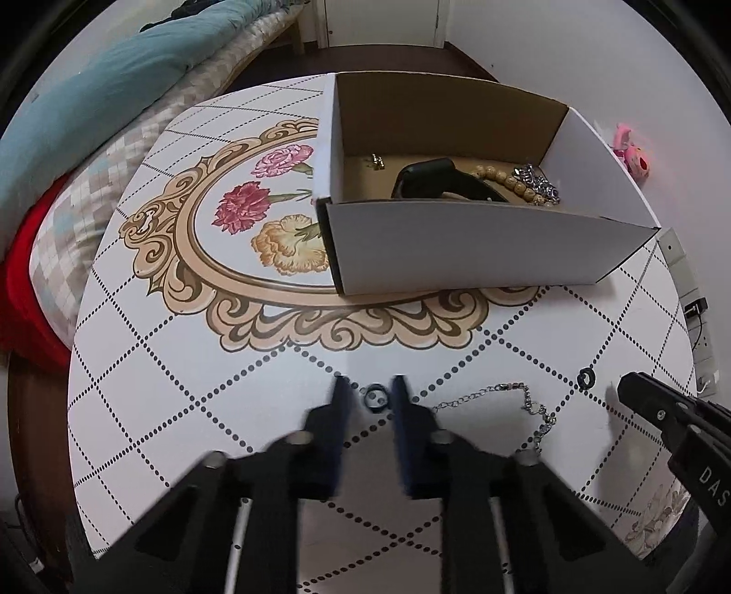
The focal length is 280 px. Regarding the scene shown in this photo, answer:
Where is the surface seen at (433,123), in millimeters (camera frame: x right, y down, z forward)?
(45, -129, 159)

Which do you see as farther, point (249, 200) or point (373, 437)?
point (249, 200)

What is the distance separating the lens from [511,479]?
6.2 cm

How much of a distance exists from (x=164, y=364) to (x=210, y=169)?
6.45 inches

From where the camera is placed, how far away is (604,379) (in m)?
0.13

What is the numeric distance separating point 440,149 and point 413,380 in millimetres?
165

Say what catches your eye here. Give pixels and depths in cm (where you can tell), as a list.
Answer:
- black band (439, 181)
- floral medallion (256, 229): 16.4 cm
- silver chain bracelet (527, 405)
- small black ring (376, 396)
- white cardboard box (484, 247): 10.8 cm
- bead bracelet (507, 181)

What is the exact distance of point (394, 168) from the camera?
17.9 centimetres

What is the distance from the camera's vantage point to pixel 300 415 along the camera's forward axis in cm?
12.4

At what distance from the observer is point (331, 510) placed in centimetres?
10.7

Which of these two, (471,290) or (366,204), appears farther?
(471,290)

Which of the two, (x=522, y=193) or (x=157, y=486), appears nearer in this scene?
(x=157, y=486)

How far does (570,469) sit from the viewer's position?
108 mm

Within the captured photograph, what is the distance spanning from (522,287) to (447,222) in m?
0.09

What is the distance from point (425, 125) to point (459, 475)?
198mm

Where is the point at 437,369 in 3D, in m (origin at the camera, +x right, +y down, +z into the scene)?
(0.034, 0.029, 0.132)

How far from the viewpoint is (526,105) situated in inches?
5.29

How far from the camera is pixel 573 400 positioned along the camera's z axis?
123 millimetres
